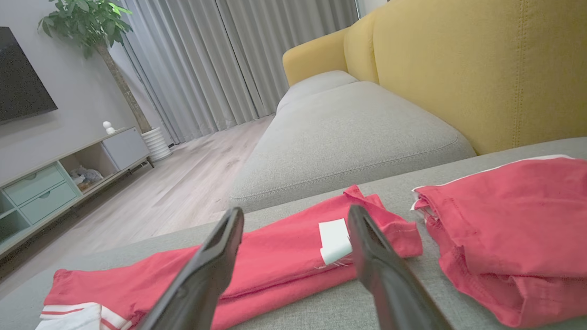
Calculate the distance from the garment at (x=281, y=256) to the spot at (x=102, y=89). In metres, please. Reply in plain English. Around 3.59 metres, point to point.
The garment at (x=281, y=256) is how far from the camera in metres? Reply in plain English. It's about 0.23 metres away.
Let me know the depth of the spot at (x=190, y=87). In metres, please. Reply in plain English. Roughly 3.64 metres from the viewpoint.
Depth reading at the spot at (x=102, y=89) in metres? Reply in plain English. That's 2.97 metres.
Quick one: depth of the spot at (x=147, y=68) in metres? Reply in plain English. I'd estimate 3.59 metres.
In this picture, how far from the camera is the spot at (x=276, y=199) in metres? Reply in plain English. About 0.55 metres from the camera.
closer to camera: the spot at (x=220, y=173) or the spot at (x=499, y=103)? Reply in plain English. The spot at (x=499, y=103), I think.
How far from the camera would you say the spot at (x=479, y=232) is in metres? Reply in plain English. I'd estimate 0.17 metres.
